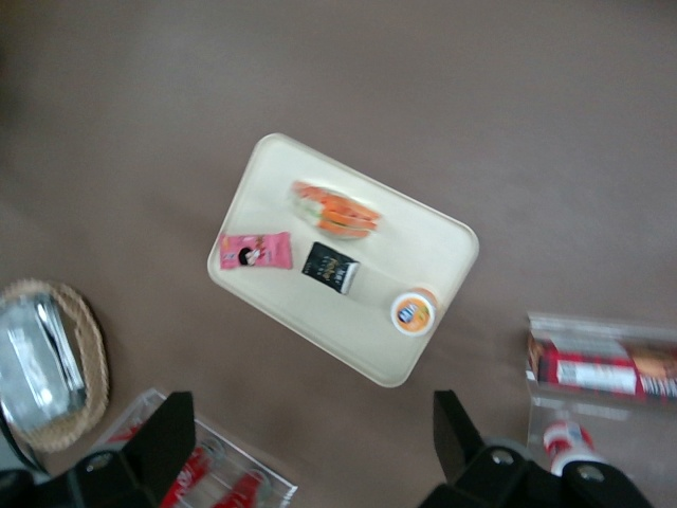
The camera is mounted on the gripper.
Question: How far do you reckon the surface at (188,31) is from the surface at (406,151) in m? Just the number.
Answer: 0.446

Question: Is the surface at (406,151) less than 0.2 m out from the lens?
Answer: No

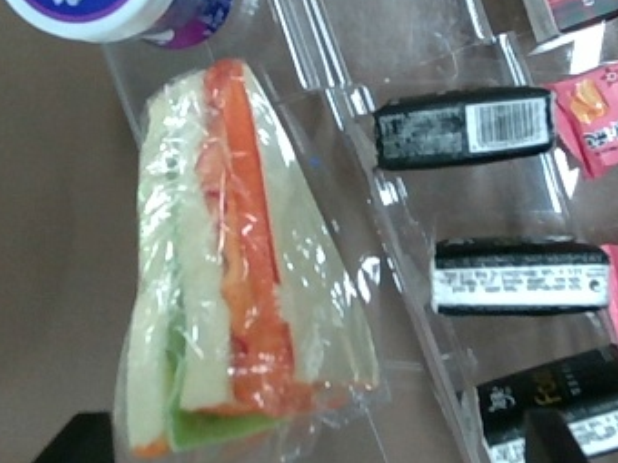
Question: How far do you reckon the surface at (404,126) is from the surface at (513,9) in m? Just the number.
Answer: 0.155

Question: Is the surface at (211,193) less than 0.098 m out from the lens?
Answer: No

